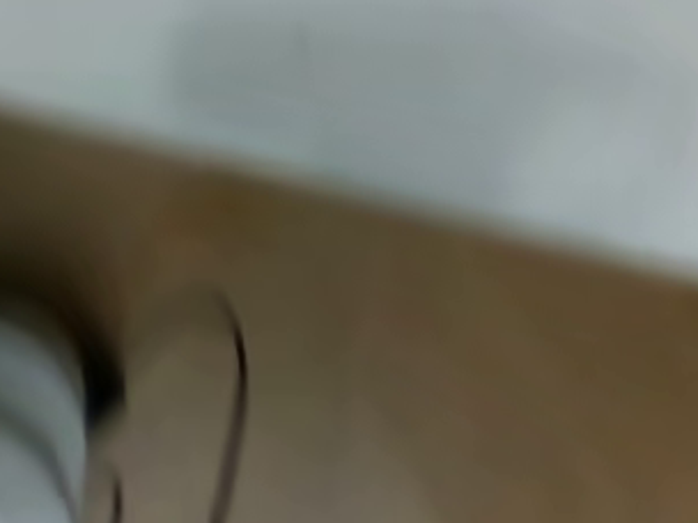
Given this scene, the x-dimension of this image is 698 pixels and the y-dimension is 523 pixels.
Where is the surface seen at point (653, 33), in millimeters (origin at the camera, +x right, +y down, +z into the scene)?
(79, -60, 380)

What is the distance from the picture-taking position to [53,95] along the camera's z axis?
1.167ft

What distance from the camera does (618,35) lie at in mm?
378

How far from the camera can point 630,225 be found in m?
0.39

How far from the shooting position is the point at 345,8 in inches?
14.33

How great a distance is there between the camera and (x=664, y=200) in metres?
0.39

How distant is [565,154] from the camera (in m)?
0.38

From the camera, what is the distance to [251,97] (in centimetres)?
36.4

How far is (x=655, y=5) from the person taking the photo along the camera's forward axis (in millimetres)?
378

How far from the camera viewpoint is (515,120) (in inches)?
14.88
